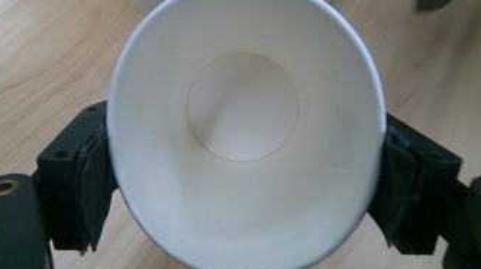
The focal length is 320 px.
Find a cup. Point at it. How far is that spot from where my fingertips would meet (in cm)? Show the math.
Where the fingertips would meet: at (225, 121), depth ≈ 11.2 cm
Cup: at (245, 123), depth ≈ 11.5 cm
Ahead = object depth - fingertip depth = 11.5 - 11.2 = 0.3 cm
Right of the fingertips ≈ 0.8 cm
Down from the fingertips ≈ 0.1 cm
Total distance = sqrt(ahead^2 + right^2 + down^2) = sqrt(0.3^2 + 0.8^2 + 0.1^2) = 0.9 cm
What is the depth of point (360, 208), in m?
0.081
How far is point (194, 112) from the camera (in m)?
0.117
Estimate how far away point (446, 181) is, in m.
0.069
